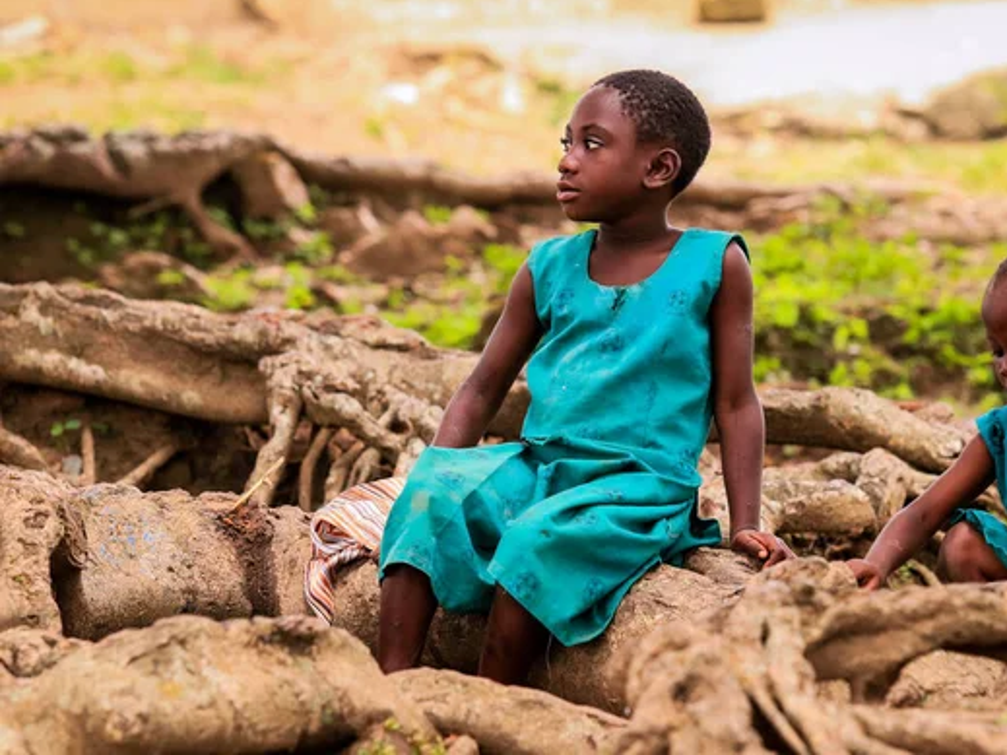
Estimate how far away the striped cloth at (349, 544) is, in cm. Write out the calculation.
Edge pixels: (381, 479), (329, 622)
Real span: about 35.7 cm
Span in the image = sqrt((381 - 329)^2 + (622 - 479)^2) = 152 px
Focal length: about 3310 px
Distance from the camera = focal length * real span / span in the image = 3310 * 35.7 / 152 = 777.4 cm
